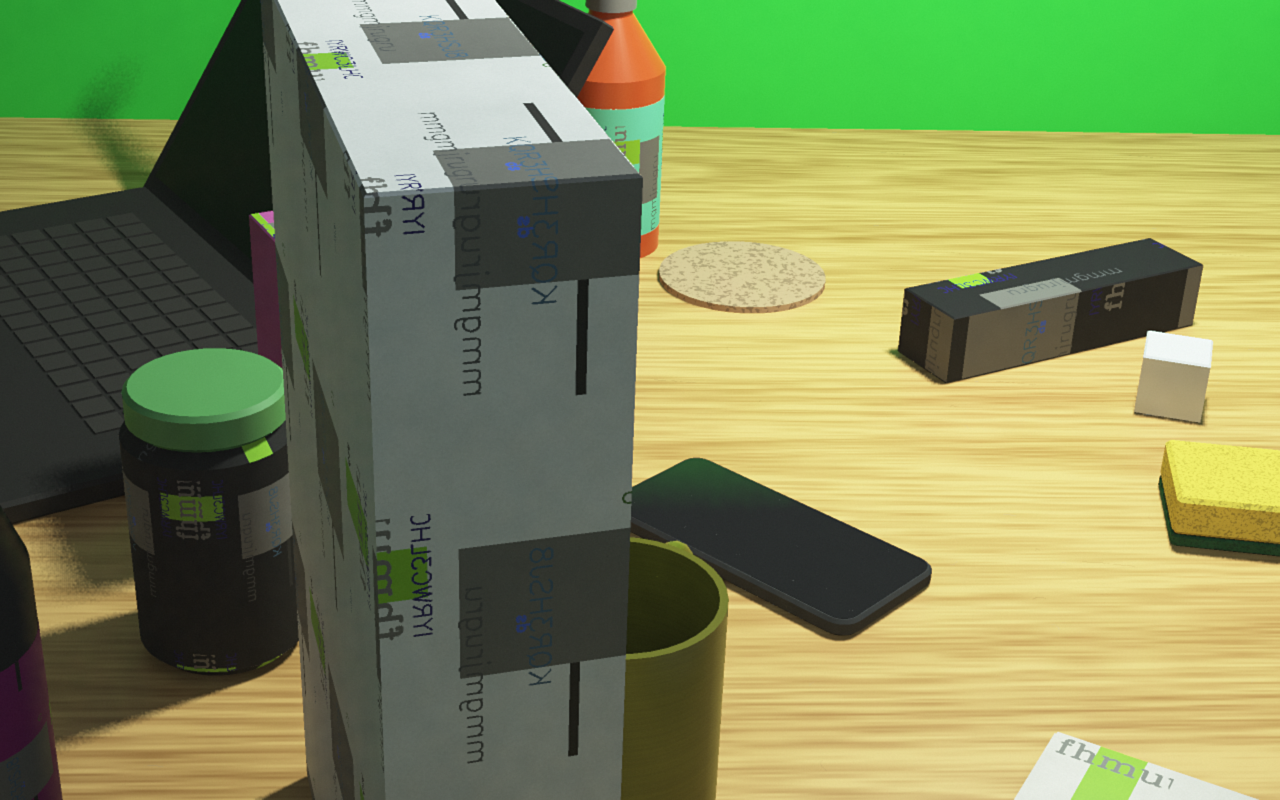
[request] how far apart the cube at <1174, 376> and the coaster at <742, 277>
[reply] approx. 10.4 inches
[request] How far is pixel <309, 696> located from the box at <1047, 309>?
[reply] approx. 20.3 inches
[request] Depth to the phone at <777, 546>, please.
[reply] approx. 32.3 inches
